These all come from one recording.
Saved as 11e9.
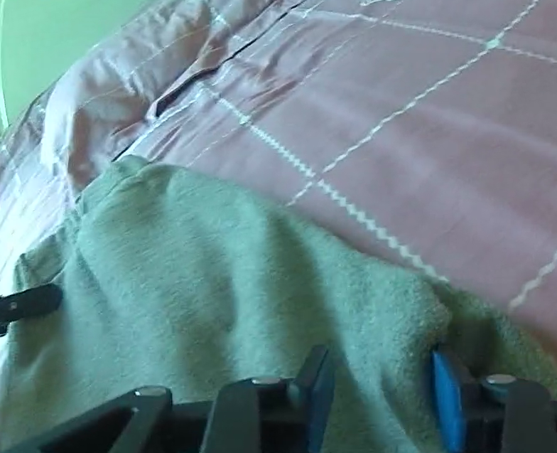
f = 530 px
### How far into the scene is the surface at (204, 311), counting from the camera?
264 millimeters

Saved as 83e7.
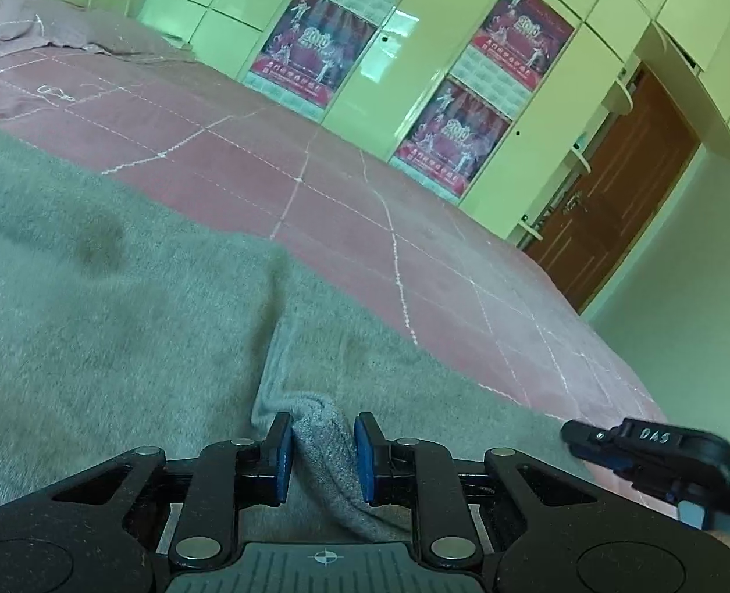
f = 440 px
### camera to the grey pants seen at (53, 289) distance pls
144 millimeters

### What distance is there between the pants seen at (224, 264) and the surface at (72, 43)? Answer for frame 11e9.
817 millimeters

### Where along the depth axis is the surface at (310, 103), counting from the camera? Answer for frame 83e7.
1798 millimeters

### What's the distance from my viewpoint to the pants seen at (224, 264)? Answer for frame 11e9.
286 millimeters

